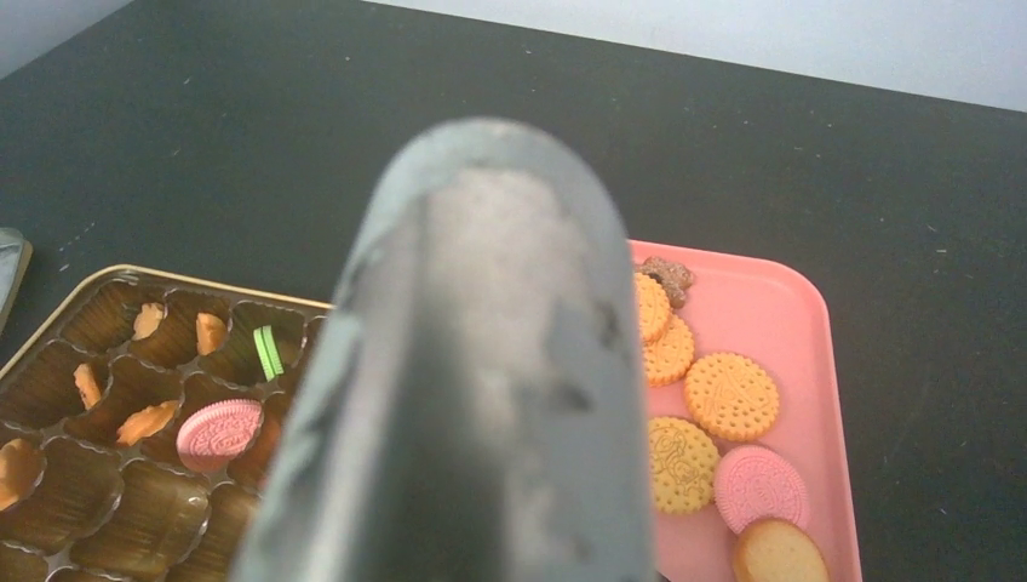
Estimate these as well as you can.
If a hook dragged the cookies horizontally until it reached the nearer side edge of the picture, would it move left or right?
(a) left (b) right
(b)
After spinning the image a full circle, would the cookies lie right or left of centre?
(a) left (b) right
(b)
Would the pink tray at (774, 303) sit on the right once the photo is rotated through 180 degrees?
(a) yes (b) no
(b)
